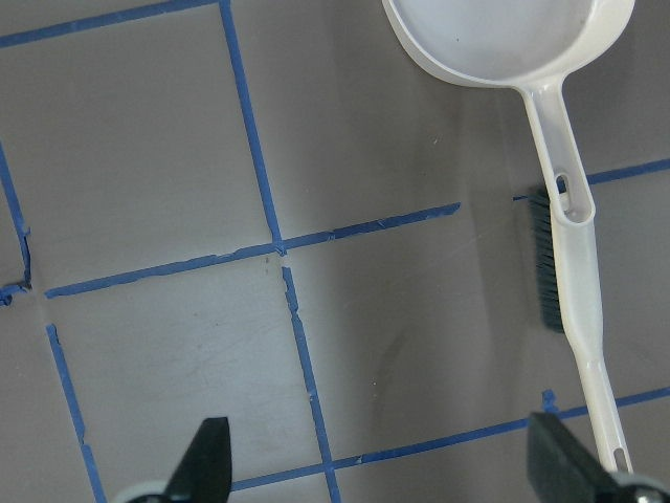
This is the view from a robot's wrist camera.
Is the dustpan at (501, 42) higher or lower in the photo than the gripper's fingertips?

higher

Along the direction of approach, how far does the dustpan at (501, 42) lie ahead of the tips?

about 0.33 metres

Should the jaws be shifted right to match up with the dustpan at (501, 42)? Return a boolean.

true

